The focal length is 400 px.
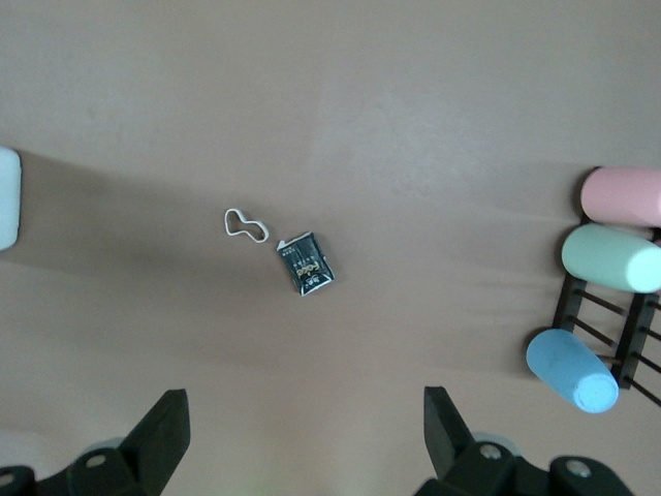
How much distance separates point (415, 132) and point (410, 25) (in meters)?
0.134

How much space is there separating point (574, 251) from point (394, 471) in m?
0.431

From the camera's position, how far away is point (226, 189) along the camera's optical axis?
553 mm

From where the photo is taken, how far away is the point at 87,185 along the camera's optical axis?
55.4cm

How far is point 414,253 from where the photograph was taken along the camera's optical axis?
0.567 m

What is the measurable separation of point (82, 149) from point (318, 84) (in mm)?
336

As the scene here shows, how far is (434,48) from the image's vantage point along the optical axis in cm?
51.4

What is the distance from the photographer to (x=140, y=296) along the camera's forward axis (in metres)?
0.584

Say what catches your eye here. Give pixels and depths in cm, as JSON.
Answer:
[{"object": "packet", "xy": [305, 264], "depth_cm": 54.1}]

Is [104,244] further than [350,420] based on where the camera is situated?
No

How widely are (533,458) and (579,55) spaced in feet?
1.947

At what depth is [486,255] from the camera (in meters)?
0.566

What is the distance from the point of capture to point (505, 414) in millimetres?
613

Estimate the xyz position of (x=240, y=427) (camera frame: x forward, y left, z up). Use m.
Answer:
(0.623, 0.146, -0.278)

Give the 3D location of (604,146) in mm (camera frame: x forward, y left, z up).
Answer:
(533, -366, 139)

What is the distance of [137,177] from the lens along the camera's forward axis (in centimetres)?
55.1

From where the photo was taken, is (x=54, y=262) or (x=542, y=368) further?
(x=54, y=262)

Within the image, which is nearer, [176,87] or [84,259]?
[176,87]
